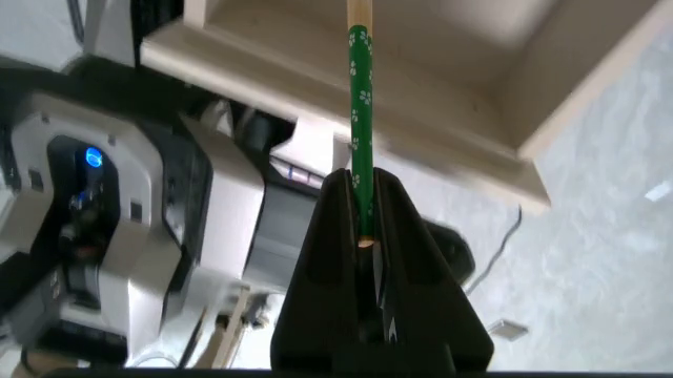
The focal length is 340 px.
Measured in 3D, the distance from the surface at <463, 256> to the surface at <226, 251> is 9.2 in.
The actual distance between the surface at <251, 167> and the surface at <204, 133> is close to 2.4 in.
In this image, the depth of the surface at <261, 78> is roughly 12.0 in.
